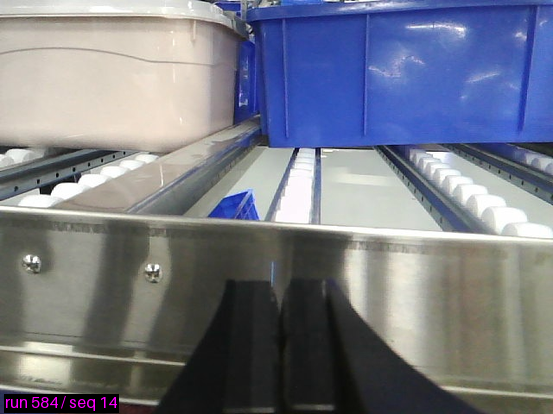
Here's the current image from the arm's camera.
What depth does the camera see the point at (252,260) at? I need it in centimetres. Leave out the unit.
18.1
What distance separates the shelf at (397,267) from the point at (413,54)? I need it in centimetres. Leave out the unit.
41.0
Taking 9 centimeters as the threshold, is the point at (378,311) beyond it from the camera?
Yes.
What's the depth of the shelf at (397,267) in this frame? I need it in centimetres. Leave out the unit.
17.7
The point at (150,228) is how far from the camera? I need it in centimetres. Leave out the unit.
18.4
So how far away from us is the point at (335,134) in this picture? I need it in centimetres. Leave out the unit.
55.8
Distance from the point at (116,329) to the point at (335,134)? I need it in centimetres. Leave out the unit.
41.7
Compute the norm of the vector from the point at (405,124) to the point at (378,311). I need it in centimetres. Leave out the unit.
40.9
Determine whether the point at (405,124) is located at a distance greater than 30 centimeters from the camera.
Yes.
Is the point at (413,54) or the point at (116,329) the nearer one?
point at (116,329)
